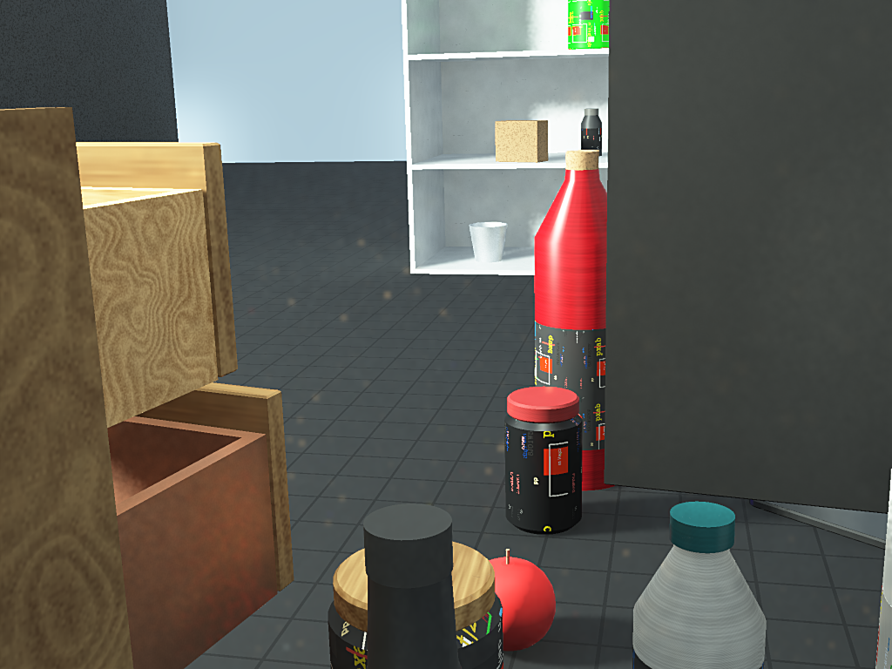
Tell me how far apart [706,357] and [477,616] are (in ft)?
0.690

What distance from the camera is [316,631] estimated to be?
0.731 meters

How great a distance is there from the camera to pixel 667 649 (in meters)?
0.478

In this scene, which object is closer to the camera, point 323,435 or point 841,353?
point 841,353

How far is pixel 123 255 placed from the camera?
0.391 meters

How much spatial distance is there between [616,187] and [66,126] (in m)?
0.333

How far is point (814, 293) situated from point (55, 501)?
1.319ft

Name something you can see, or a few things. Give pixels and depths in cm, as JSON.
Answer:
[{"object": "bottle", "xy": [699, 599], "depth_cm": 47.6}]

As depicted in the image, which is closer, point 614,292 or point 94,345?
point 94,345

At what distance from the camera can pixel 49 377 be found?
1.079ft

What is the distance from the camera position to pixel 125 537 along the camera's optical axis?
1.324ft

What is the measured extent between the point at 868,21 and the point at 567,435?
427mm

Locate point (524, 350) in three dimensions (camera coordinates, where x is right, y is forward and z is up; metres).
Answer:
(0.113, 1.476, -0.023)

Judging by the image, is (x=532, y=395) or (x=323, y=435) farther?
(x=323, y=435)

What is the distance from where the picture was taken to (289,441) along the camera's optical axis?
112.5 centimetres

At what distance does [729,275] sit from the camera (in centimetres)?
57.1

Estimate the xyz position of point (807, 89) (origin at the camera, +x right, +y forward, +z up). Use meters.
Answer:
(0.187, 0.536, 0.127)

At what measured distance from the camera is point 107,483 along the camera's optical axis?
0.357 metres
